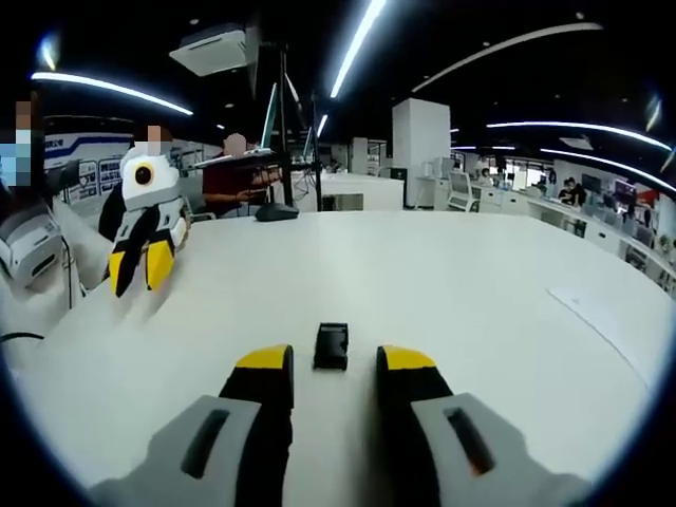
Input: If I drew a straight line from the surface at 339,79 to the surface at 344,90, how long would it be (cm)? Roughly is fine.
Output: 79 cm
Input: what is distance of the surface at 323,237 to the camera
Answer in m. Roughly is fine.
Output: 0.36 m
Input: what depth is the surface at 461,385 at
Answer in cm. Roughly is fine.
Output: 10 cm
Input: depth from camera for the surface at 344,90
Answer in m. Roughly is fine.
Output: 3.93 m
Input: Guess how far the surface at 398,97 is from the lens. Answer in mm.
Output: 4047 mm
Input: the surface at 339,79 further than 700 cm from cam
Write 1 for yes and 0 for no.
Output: 0
